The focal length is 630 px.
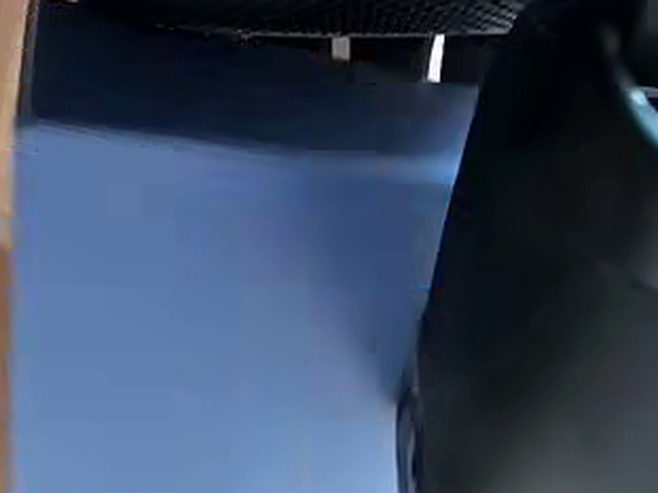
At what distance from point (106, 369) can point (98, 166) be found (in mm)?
40

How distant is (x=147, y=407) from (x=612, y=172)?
0.284 feet

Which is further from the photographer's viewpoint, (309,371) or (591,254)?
(309,371)

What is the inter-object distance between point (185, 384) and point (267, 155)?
0.048 metres

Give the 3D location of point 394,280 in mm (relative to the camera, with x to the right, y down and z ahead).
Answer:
(8, 4, 81)

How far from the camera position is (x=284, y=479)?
4.47 inches

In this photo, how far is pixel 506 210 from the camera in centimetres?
5.3

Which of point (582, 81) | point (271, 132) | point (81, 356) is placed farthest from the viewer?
point (81, 356)

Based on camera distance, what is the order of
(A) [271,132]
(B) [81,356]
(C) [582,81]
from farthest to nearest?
(B) [81,356] → (A) [271,132] → (C) [582,81]

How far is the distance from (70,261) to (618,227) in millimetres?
71

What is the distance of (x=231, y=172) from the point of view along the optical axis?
7.3 centimetres

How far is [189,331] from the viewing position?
94 mm

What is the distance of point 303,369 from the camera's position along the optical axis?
0.089 m

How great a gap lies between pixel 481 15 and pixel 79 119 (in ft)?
0.160

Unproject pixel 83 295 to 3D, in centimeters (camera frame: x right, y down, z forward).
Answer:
(-3.5, 0.7, 9.2)

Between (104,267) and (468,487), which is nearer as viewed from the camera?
(468,487)

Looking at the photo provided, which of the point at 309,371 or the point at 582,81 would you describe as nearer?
the point at 582,81

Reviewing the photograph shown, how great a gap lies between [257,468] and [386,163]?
65mm

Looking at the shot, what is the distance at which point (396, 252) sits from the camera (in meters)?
0.079

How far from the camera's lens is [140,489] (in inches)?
4.49

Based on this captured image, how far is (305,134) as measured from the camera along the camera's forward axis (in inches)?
2.92

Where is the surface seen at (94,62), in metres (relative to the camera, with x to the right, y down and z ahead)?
(-0.031, -0.024, 0.082)

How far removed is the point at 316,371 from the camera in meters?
0.088
